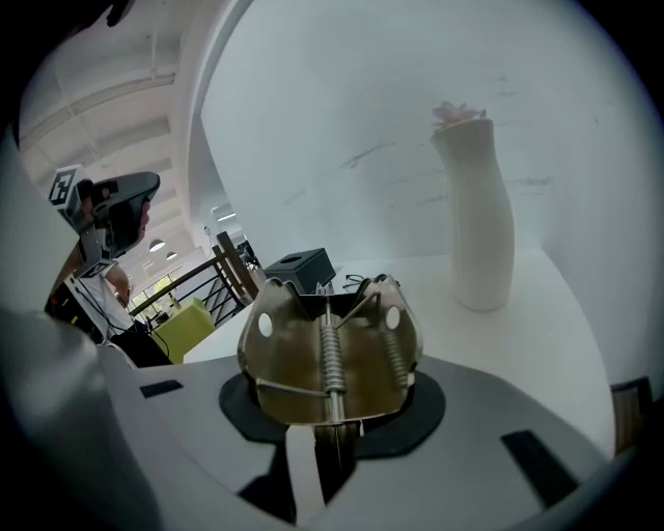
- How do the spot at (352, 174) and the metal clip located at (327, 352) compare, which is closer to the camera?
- Should be the metal clip located at (327, 352).
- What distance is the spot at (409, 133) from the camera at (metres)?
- I'd say 0.250 metres.
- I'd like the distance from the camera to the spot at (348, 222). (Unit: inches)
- Roughly 18.2 inches from the viewpoint.
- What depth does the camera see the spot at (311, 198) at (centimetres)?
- Depth: 50.2 centimetres.
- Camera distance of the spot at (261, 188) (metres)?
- Roughly 0.650 metres.
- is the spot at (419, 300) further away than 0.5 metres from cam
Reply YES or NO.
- NO
